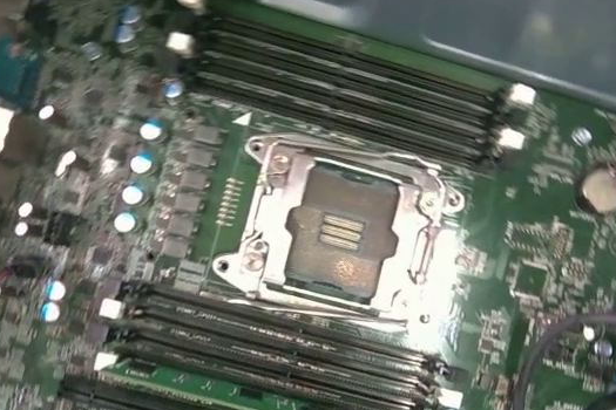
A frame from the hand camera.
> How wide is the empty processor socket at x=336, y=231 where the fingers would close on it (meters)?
around 0.084 m
